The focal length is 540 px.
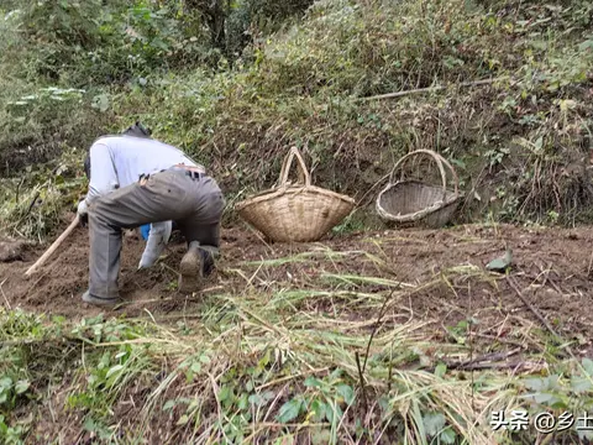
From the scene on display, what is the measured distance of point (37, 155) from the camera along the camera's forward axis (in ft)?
17.9

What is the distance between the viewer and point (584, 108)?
4073 mm

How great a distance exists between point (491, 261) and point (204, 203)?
160cm

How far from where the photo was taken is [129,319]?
2742 mm

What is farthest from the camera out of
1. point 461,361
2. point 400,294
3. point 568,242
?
point 568,242

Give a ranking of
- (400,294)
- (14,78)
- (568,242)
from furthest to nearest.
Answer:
(14,78) > (568,242) > (400,294)

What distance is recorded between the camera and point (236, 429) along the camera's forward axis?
6.26 ft

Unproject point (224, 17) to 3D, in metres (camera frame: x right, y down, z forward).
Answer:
(-0.98, -2.77, 7.31)

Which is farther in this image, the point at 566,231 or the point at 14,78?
the point at 14,78

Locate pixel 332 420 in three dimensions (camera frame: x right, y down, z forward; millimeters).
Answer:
(121, 666, 1827)

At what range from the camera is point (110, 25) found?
7.22 m

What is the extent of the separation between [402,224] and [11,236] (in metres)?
3.10

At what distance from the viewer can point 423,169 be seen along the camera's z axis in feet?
15.2

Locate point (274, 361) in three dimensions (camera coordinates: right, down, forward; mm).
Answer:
(-86, 546, 2127)

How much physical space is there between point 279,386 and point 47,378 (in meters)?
1.17

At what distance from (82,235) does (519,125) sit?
350 centimetres

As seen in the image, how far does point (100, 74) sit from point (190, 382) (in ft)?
18.3

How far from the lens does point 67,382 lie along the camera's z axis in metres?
2.41

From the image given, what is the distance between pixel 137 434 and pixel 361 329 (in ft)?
3.39

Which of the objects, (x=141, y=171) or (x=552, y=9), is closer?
(x=141, y=171)

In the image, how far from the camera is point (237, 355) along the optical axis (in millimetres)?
2172

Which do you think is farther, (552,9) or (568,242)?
(552,9)

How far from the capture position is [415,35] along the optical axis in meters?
5.22
